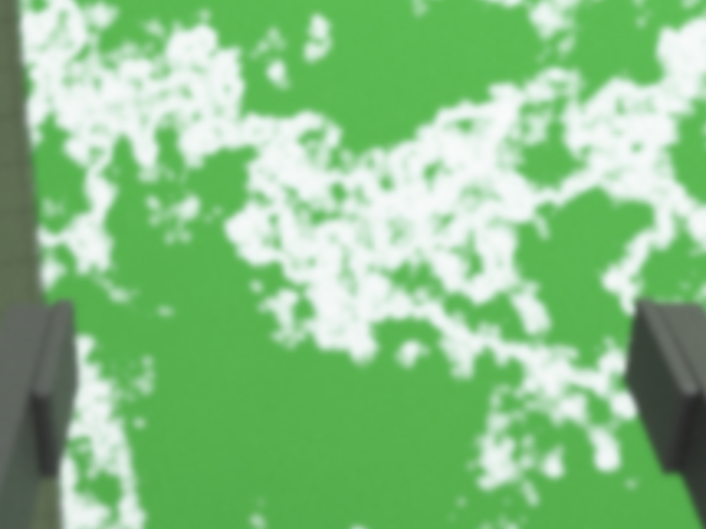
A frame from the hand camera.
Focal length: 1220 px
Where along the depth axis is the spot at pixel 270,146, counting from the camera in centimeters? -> around 32.6 centimeters
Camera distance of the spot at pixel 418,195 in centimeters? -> around 32.1 centimeters
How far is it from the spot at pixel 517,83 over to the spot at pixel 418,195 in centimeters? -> around 3.9 centimeters
